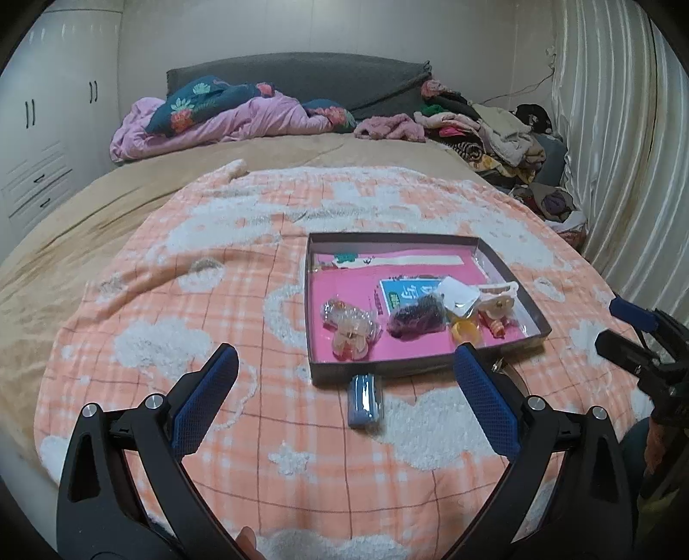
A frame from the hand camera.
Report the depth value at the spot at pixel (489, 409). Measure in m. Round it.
0.07
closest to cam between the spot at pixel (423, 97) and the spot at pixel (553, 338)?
spot at pixel (553, 338)
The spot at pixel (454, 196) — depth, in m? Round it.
0.70
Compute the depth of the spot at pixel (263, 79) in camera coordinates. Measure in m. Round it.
1.54
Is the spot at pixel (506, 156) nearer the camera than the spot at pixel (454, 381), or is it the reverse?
spot at pixel (454, 381)
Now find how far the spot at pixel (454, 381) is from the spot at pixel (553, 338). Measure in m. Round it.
0.19
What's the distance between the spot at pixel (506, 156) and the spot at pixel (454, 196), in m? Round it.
1.17
